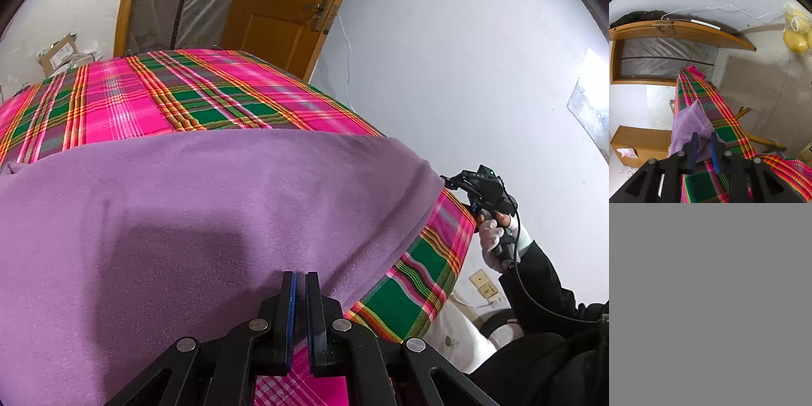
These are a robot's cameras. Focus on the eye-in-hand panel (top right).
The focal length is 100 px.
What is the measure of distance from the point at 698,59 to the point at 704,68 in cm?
22.8

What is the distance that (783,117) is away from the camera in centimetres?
56.1

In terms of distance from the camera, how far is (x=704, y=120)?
0.155m

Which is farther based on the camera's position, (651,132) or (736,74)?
(651,132)

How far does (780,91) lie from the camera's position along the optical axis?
0.600 m

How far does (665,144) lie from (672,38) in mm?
2019

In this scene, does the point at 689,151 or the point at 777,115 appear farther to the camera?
the point at 777,115

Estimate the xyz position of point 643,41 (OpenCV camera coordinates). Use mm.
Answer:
(-1254, -1217, 1265)

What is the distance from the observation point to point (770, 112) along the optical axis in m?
0.693

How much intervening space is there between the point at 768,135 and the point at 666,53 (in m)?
1.991

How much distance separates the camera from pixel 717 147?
0.273ft

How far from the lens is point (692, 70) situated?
2.193 ft

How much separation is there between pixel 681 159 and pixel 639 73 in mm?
2110

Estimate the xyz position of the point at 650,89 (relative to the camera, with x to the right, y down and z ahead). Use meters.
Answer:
(-1.071, -0.243, 1.497)

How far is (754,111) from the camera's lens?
0.869 m

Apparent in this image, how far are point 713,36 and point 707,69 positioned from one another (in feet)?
3.594

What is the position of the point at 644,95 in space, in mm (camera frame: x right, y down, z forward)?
(-1215, -139, 1490)

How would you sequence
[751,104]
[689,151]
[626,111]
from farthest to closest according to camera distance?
[626,111]
[751,104]
[689,151]

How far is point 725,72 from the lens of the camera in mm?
1458

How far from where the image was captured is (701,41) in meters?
1.422

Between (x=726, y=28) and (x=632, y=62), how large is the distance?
5.970ft

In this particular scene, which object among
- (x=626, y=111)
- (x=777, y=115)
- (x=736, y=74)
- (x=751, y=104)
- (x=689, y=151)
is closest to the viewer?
(x=689, y=151)
